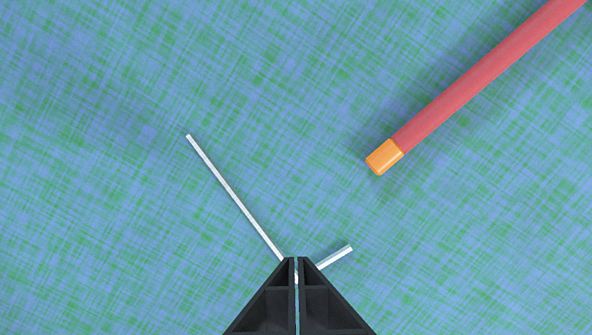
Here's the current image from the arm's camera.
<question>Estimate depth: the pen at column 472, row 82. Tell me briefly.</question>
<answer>15.0 centimetres or so.</answer>
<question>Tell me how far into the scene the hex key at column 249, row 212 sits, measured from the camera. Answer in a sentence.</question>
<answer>It's about 16.8 centimetres away.</answer>
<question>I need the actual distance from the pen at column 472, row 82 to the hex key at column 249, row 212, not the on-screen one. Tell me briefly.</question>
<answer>Somewhere around 9.8 centimetres.</answer>
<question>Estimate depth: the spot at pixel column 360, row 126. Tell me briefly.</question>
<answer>Around 16.2 centimetres.</answer>
